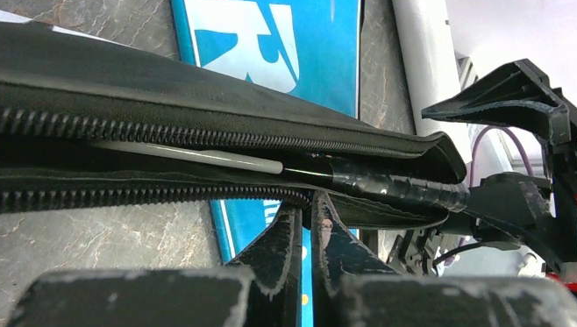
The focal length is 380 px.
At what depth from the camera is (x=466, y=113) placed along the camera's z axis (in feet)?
0.88

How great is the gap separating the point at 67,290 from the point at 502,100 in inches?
11.54

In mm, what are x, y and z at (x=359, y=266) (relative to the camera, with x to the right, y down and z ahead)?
(14, 21, 76)

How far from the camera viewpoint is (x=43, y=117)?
77 mm

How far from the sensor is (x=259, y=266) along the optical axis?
7.8 centimetres

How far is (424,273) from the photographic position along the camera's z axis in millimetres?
499

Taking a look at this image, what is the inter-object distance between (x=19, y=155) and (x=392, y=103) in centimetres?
44.8

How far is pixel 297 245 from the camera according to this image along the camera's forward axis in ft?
0.31

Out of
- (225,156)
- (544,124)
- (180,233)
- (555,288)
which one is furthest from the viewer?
(180,233)

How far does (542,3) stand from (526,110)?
439 mm

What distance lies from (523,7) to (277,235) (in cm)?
63.7

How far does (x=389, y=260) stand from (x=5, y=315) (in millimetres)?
372

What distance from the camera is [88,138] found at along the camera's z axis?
0.09 meters

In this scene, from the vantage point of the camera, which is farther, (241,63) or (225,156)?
(241,63)

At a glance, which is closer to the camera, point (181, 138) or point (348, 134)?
point (181, 138)

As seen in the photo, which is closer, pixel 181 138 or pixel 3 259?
pixel 181 138

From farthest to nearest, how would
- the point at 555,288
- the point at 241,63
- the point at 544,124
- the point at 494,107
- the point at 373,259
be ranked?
the point at 241,63 > the point at 494,107 > the point at 544,124 > the point at 373,259 > the point at 555,288

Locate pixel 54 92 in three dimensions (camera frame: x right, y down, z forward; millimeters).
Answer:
(-47, -14, 79)

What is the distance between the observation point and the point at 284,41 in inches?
13.18

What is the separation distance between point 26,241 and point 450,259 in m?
0.53

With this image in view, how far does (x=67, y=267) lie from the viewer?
23.5 cm

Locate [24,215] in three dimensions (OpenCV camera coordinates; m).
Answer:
(-0.148, 0.029, 0.223)

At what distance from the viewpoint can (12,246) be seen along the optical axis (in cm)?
21.8
